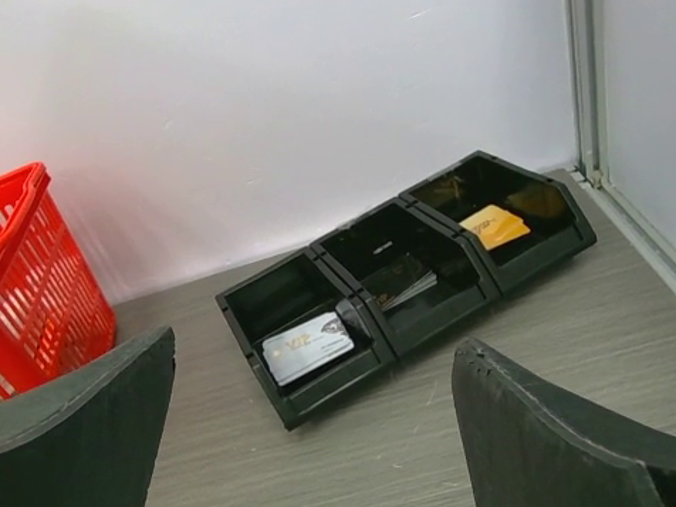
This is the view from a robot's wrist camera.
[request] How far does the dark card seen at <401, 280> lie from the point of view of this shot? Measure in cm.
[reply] 63.8 centimeters
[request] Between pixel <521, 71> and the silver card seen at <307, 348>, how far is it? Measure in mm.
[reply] 438 millimeters
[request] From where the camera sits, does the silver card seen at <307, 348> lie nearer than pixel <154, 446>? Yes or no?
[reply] no
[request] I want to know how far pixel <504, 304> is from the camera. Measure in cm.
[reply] 56.6 centimeters
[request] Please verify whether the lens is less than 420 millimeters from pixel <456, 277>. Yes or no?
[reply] no
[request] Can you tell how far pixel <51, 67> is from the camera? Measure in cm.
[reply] 67.6 centimeters
